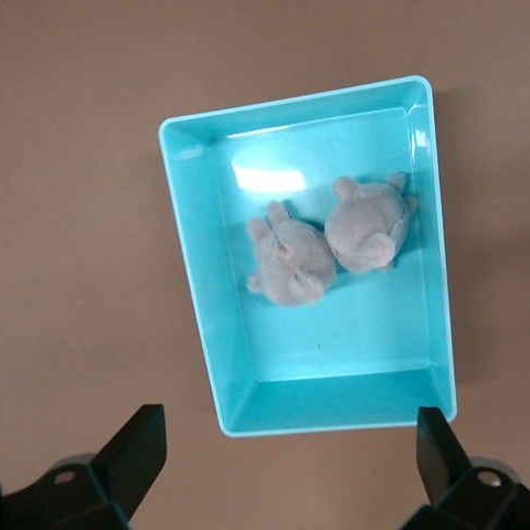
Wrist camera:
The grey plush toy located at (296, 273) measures 0.081 m across.
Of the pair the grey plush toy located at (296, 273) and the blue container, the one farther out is the blue container.
